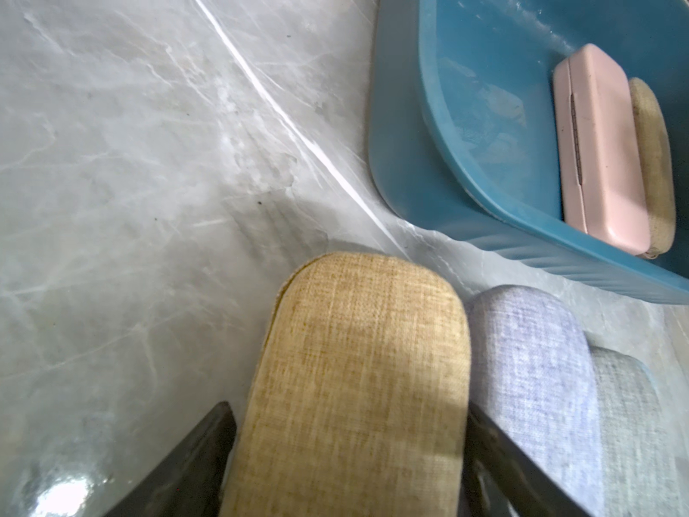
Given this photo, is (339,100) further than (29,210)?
Yes

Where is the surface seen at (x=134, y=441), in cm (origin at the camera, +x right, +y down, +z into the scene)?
(-7.8, 6.4, 10.8)

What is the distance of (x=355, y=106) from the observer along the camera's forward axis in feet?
0.572

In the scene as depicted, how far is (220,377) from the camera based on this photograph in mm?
123

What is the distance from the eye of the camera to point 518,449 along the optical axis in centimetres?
7.2

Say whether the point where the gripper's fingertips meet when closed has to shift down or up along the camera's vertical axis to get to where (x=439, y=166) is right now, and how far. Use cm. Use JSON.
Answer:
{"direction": "up", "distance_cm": 8.3}

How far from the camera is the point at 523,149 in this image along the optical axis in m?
0.229

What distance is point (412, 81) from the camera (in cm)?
10.9

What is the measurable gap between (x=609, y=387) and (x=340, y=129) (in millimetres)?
178

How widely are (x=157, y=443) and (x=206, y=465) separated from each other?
0.049m

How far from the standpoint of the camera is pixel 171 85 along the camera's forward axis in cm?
13.3

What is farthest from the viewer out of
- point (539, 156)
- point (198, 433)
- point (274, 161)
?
point (539, 156)

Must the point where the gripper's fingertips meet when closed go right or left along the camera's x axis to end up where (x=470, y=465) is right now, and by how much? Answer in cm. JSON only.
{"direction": "right", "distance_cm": 3.7}

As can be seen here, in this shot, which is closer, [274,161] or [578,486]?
[578,486]

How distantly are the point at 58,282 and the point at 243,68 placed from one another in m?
0.121

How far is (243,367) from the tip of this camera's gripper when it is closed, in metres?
0.055

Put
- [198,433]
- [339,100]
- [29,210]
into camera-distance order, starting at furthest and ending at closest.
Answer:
[339,100] > [29,210] > [198,433]

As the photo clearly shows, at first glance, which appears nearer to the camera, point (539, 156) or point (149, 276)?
point (149, 276)

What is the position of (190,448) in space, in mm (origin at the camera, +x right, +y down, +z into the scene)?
(-39, 45, 74)

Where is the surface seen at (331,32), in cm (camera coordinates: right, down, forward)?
(-0.8, -12.9, 17.6)

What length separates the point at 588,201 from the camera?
0.222 metres

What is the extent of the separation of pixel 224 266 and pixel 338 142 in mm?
89

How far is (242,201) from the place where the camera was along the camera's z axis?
0.138 m

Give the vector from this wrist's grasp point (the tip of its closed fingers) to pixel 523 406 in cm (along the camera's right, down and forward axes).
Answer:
(6.0, -0.3, 0.3)

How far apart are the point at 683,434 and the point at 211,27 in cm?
48.7

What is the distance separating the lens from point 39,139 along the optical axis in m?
0.110

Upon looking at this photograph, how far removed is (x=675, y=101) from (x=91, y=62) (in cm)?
47.9
